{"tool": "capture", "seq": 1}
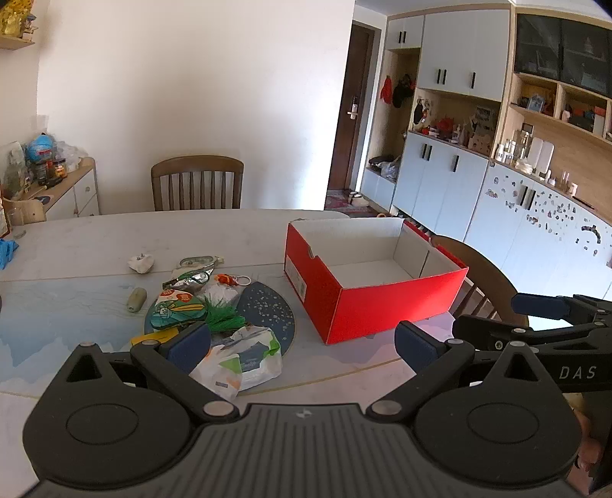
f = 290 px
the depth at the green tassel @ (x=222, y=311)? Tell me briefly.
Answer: Roughly 16.2 inches.
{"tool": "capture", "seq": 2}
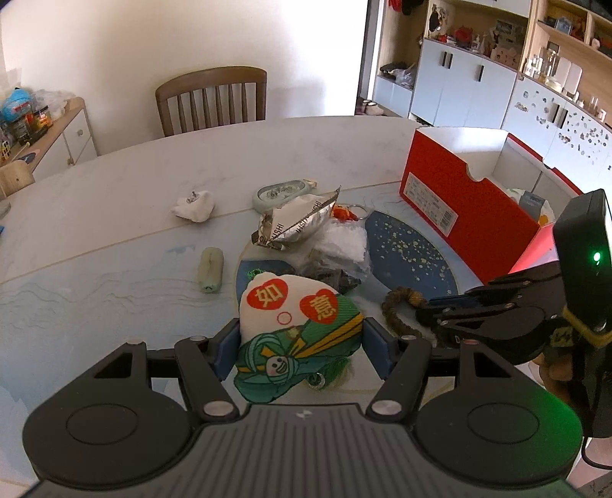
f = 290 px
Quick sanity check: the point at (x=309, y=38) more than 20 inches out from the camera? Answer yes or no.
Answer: yes
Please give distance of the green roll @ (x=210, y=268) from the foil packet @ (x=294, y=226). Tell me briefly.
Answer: That's roughly 3.7 inches.
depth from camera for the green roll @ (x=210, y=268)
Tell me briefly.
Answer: The green roll @ (x=210, y=268) sits about 10.9 inches away.
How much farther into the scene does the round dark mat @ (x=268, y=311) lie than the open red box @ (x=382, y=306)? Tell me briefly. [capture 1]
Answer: Something like 2.5 inches.
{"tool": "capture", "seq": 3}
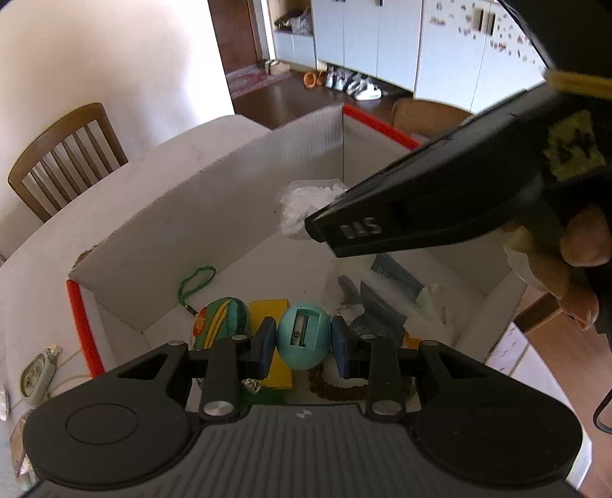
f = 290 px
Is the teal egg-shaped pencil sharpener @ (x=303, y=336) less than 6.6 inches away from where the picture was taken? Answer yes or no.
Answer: yes
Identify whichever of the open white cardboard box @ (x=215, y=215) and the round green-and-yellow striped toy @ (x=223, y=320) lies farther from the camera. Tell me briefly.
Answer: That's the open white cardboard box.
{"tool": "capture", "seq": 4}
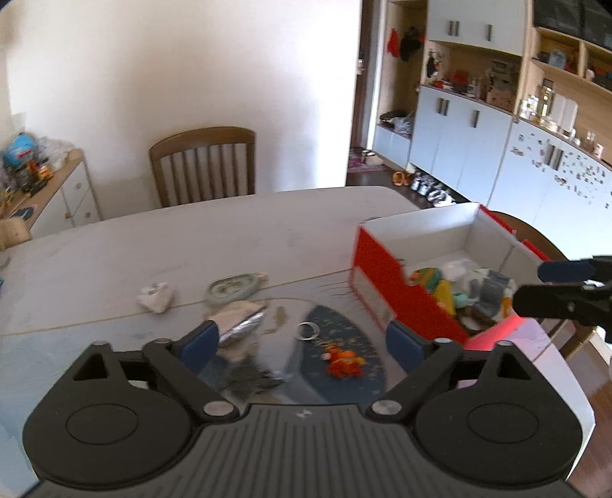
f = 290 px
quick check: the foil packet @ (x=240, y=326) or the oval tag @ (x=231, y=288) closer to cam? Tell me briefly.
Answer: The foil packet is closer to the camera.
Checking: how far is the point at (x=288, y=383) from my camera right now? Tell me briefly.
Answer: Roughly 12.0 inches.
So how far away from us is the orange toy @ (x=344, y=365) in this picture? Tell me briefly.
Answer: Around 12.3 inches.
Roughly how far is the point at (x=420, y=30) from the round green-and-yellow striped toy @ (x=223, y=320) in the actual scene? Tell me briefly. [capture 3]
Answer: The distance is about 73.7 inches.
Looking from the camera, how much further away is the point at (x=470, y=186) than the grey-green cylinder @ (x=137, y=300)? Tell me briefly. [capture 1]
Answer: Roughly 63.4 inches farther from the camera.
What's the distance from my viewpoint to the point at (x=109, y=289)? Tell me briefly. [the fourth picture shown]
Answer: That's 15.3 inches.
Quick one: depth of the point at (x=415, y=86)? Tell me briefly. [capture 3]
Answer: Approximately 60.8 inches.
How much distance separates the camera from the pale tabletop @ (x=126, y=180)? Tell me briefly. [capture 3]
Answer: That's 15.0 inches.
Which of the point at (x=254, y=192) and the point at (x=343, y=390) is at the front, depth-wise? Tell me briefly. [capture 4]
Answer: It looks like the point at (x=343, y=390) is nearer.
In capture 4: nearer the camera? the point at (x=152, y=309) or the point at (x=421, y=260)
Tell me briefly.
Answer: I'd say the point at (x=152, y=309).
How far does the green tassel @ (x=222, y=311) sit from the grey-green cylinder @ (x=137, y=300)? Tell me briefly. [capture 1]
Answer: I'd say 6.4 inches.
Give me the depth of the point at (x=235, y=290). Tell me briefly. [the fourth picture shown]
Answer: It's about 15.5 inches away.
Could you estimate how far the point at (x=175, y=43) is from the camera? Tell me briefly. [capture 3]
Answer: Somewhere near 30.4 inches.
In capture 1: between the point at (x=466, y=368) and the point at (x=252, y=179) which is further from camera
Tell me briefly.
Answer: The point at (x=252, y=179), it's more distant.
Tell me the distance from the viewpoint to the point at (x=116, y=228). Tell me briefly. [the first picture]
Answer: About 24.8 inches.
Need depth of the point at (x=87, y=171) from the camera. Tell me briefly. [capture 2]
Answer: About 16.9 inches from the camera.
